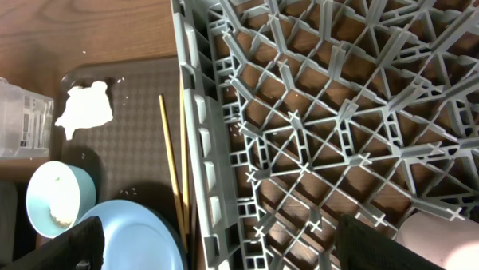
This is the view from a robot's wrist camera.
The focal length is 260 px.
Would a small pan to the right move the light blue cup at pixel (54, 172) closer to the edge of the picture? Yes
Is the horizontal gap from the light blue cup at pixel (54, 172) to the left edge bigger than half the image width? No
